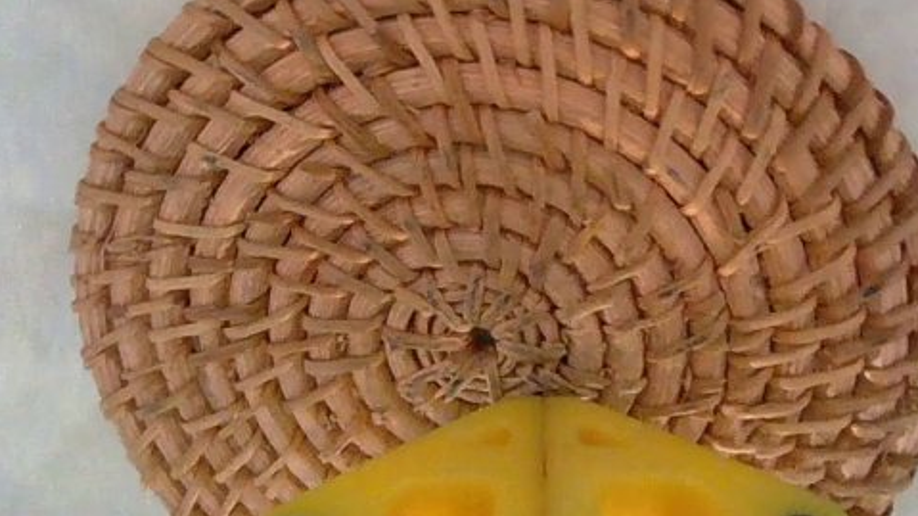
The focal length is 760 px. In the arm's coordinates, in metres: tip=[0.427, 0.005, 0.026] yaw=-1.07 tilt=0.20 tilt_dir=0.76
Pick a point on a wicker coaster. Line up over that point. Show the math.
Wicker coaster: pixel (512, 210)
Spot straight below the gripper: (547, 409)
Gap right in the image: about -0.002 m
Gap up in the image: about 0.031 m
Image right, in the arm's axes = (cos(yaw), sin(yaw)) = (cos(-1.07), sin(-1.07)) = (0.480, -0.877)
Image up, in the arm's axes = (-sin(yaw), cos(yaw)) = (0.877, 0.480)
Move = gap right * image right + gap up * image up = -0.002 * (0.480, -0.877) + 0.031 * (0.877, 0.480) = (0.026, 0.017) m
New position = tip + move = (0.427, 0.005) + (0.026, 0.017) = (0.453, 0.022) m
Distance to move = sqrt(0.026^2 + 0.017^2) = 0.031 m
Lined up already (within 0.02 m)? 0.031 >= 0.02, so no
